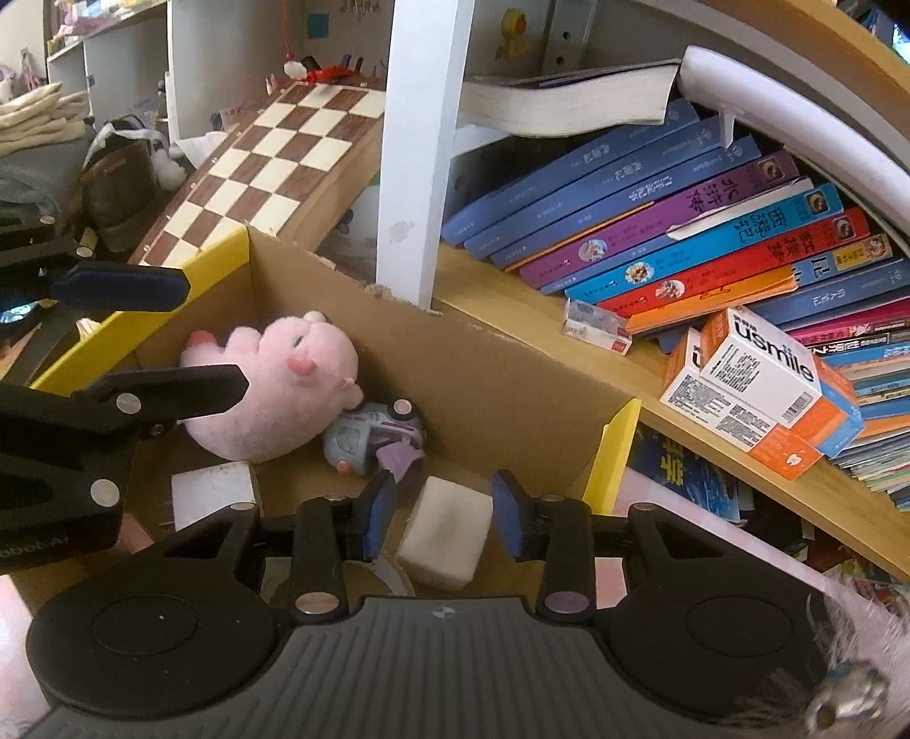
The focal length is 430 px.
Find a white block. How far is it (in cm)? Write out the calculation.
Pixel: (447, 530)
Edges: (408, 522), (482, 549)
Apparent size = √((482 - 408)² + (549 - 522)²) = 79 px
Real size ≈ 4.1 cm
Depth = focal length · real size / apparent size = 430 · 4.1 / 79 = 22.3 cm
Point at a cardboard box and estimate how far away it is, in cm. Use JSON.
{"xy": [769, 442], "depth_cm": 24.2}
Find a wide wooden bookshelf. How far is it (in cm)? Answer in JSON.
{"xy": [535, 319], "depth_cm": 31.9}
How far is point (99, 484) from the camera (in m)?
0.07
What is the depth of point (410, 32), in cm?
17.3
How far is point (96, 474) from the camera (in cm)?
6.8
